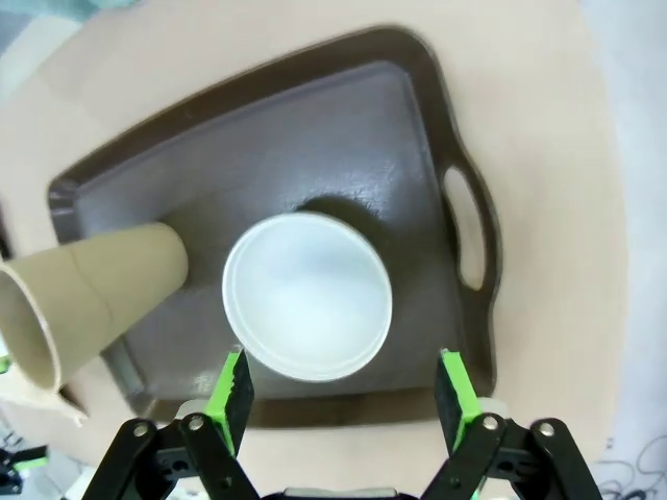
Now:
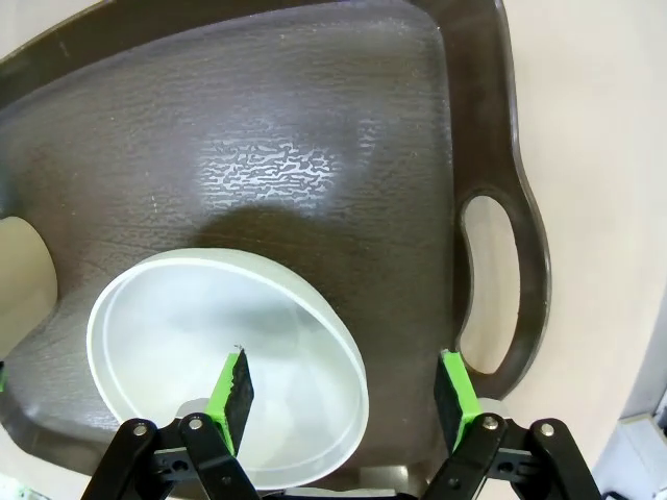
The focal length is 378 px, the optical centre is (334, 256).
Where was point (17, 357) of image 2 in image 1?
[148, 333]
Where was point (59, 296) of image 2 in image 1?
[191, 275]
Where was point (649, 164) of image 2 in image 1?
[581, 125]
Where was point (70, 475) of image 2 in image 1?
hidden
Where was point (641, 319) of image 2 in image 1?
[613, 247]
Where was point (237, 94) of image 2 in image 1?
[300, 132]
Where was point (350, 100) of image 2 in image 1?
[364, 126]
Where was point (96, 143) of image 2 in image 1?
[216, 170]
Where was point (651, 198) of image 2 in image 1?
[590, 150]
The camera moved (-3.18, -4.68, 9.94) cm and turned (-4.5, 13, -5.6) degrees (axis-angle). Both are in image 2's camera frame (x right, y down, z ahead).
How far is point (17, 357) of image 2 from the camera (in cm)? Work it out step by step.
Same point in image 1: (148, 333)
Lens distortion: too large to triangulate
Depth by eye ≈ 20.8 cm
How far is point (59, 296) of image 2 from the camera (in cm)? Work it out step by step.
Same point in image 1: (191, 275)
Lens distortion: too large to triangulate
Depth by eye ≈ 18.3 cm
